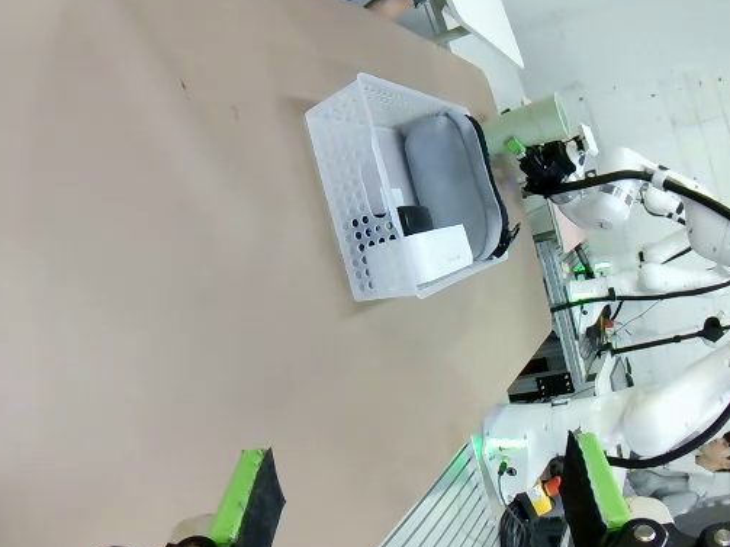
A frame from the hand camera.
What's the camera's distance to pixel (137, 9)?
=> The depth is 342 mm.
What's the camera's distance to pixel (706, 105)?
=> The depth is 2325 mm.
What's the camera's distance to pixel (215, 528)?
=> The depth is 102 mm.
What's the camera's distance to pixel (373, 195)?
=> The depth is 467 mm.
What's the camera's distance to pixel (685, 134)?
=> The depth is 2422 mm.
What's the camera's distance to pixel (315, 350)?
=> The depth is 444 mm.
